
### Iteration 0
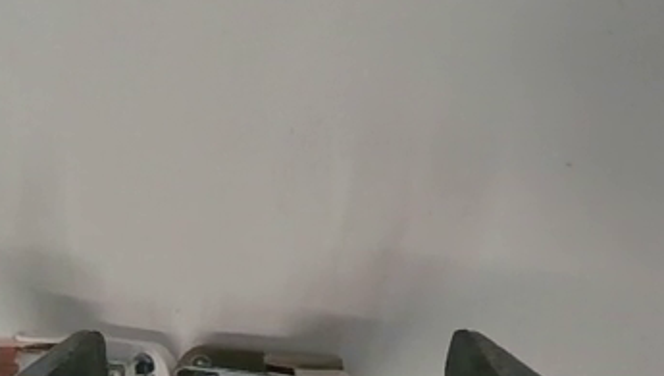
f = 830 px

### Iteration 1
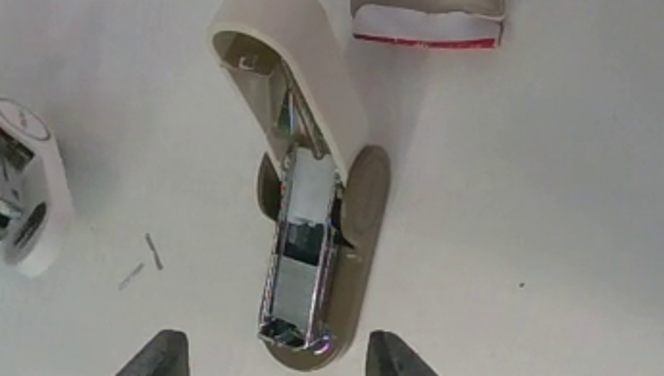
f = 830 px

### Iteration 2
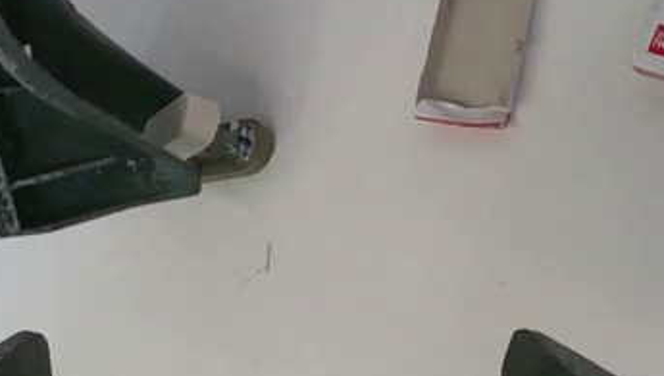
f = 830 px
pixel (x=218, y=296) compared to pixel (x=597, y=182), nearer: Pixel (x=597, y=182).
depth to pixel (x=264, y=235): 15.1 inches.
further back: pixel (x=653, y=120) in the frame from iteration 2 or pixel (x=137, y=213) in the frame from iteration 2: Pixel (x=137, y=213) in the frame from iteration 2.
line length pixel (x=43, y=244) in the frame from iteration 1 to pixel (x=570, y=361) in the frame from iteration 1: 6.3 inches.
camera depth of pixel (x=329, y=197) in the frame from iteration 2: 14.5 inches.
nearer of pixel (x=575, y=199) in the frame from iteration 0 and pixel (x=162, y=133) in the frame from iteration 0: Pixel (x=575, y=199) in the frame from iteration 0.
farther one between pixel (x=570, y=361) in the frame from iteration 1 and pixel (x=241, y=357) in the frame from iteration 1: Pixel (x=241, y=357) in the frame from iteration 1.
